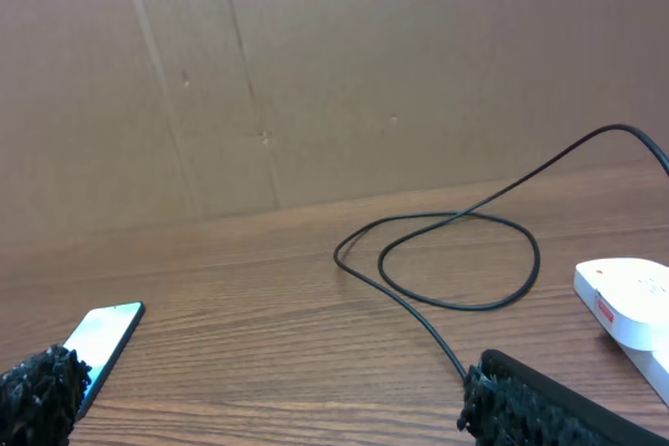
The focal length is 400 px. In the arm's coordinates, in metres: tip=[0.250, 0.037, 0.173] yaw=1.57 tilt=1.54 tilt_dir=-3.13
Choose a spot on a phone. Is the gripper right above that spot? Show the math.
Phone: pixel (99, 338)
Where the gripper would land: below the image
Error right in the image ≈ -0.240 m
Error up in the image ≈ 0.255 m
Image right, in the arm's axes = (cos(yaw), sin(yaw)) = (cos(1.57), sin(1.57)) = (0.001, 1.000)
Image up, in the arm's axes = (-sin(yaw), cos(yaw)) = (-1.000, 0.001)
Move = error right · image right + error up · image up = -0.240 · (0.001, 1.000) + 0.255 · (-1.000, 0.001) = (-0.255, -0.240) m
New position = tip + move = (0.250, 0.037) + (-0.255, -0.240) = (-0.005, -0.203) m
Length of the move = √((-0.255)² + (-0.240)²) = 0.350 m
Lined up (within 0.02 m)? 0.350 ≥ 0.02, so no
